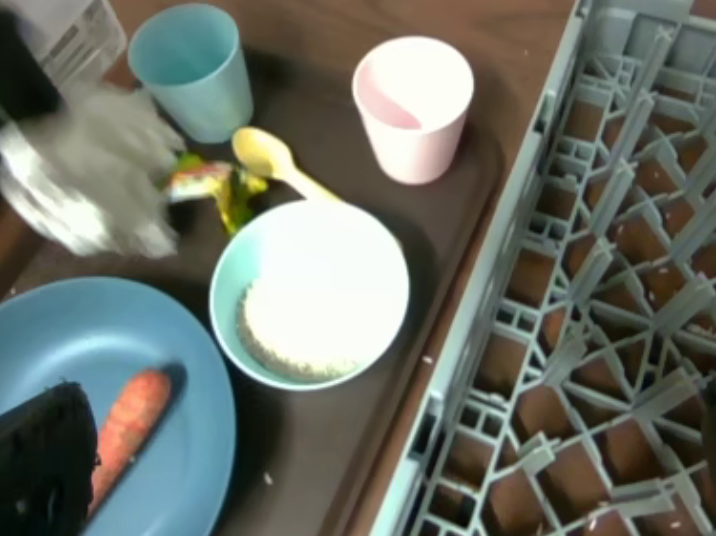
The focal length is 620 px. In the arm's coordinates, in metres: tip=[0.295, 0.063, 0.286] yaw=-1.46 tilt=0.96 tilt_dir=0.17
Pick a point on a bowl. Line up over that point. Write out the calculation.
Bowl: pixel (312, 266)
Where the gripper would land: (428, 527)
Offset right in the image ~ -0.074 m
Offset up in the image ~ 0.157 m
Image right, in the arm's axes = (cos(yaw), sin(yaw)) = (cos(-1.46), sin(-1.46)) = (0.111, -0.994)
Image up, in the arm's axes = (-sin(yaw), cos(yaw)) = (0.994, 0.111)
Move = offset right * image right + offset up * image up = -0.074 * (0.111, -0.994) + 0.157 * (0.994, 0.111) = (0.148, 0.091) m
New position = tip + move = (0.295, 0.063) + (0.148, 0.091) = (0.443, 0.154) m
Length of the move = sqrt(0.148**2 + 0.091**2) = 0.174 m
Lined up already (within 0.02 m)? 0.174 >= 0.02, so no
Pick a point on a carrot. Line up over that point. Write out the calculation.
Carrot: pixel (144, 399)
Where the gripper would land: (428, 527)
Offset right in the image ~ -0.167 m
Offset up in the image ~ 0.066 m
Image right, in the arm's axes = (cos(yaw), sin(yaw)) = (cos(-1.46), sin(-1.46)) = (0.111, -0.994)
Image up, in the arm's axes = (-sin(yaw), cos(yaw)) = (0.994, 0.111)
Move = offset right * image right + offset up * image up = -0.167 * (0.111, -0.994) + 0.066 * (0.994, 0.111) = (0.047, 0.173) m
New position = tip + move = (0.295, 0.063) + (0.047, 0.173) = (0.342, 0.236) m
Length of the move = sqrt(0.047**2 + 0.173**2) = 0.179 m
Lined up already (within 0.02 m)? 0.179 >= 0.02, so no
